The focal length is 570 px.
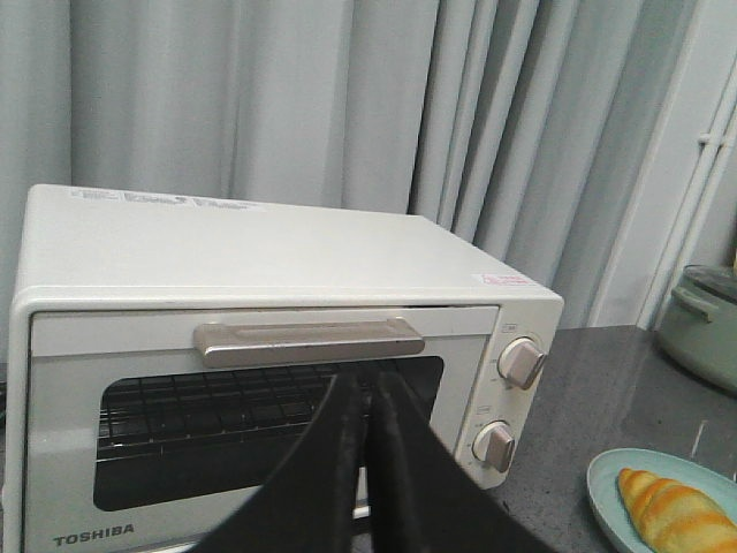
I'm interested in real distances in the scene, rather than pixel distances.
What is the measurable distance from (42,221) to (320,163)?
32.4 cm

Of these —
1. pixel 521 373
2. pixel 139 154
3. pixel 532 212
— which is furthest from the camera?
pixel 532 212

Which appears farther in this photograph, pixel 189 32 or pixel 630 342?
pixel 630 342

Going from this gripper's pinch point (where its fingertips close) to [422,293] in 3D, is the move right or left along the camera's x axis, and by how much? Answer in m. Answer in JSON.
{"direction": "right", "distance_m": 0.035}

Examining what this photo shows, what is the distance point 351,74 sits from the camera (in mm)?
626

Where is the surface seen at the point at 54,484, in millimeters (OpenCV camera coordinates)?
(-168, 123, 305)

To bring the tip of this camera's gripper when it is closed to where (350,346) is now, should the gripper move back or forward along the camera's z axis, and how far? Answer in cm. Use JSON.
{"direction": "forward", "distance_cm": 20.4}

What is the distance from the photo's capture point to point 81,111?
1.736 feet

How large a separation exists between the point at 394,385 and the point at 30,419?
25.6 centimetres

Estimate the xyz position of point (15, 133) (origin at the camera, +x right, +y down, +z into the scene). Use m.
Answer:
(-0.294, -0.100, 0.477)

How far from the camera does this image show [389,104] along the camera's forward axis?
2.168 feet

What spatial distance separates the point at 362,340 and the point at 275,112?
13.94 inches

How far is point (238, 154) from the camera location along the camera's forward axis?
2.040ft

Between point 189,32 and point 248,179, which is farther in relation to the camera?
point 248,179

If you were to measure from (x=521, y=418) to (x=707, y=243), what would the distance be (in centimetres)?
73.2

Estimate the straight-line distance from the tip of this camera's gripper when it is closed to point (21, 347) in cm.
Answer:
22.3

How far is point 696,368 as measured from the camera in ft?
2.708

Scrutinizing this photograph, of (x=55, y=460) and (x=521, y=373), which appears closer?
(x=55, y=460)

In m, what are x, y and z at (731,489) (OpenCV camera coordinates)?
(0.359, 0.233, 0.566)

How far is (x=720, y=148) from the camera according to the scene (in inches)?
36.01

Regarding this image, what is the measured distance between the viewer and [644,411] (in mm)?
725

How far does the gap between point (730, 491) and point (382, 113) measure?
534mm

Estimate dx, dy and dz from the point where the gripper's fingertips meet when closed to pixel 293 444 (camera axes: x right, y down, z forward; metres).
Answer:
(-0.050, 0.093, 0.262)

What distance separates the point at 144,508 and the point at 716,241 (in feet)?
3.343

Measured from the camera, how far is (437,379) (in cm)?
41.0

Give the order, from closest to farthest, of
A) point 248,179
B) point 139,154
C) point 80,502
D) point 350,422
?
point 350,422, point 80,502, point 139,154, point 248,179

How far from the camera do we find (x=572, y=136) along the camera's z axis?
0.801 m
